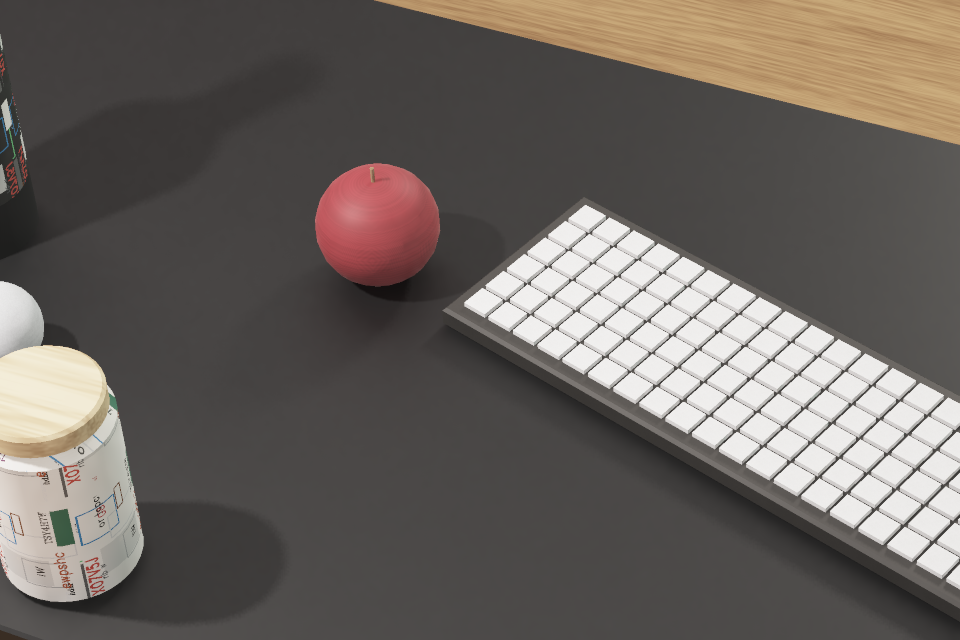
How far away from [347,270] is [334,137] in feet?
0.527

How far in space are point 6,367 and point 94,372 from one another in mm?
48

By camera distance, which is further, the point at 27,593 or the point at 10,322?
the point at 10,322

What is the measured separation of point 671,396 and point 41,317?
372 mm

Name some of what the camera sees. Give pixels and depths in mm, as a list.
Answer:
- jar (63, 477): 1459 mm

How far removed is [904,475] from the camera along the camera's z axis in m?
1.542

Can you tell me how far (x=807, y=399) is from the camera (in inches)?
62.54

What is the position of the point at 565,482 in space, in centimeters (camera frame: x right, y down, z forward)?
(4.8, 9.1, 157.5)

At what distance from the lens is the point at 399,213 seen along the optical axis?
165.6 centimetres

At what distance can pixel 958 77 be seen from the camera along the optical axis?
3.199 meters

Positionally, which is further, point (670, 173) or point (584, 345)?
point (670, 173)

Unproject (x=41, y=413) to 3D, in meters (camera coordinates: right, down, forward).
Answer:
(-0.226, 0.048, 1.455)

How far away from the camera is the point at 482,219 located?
1.740 metres

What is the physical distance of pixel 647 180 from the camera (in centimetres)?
175.8

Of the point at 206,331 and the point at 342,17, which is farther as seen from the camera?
the point at 342,17

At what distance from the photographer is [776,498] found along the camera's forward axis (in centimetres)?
154.0

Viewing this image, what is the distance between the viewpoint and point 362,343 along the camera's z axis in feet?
5.464

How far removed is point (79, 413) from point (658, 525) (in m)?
0.325
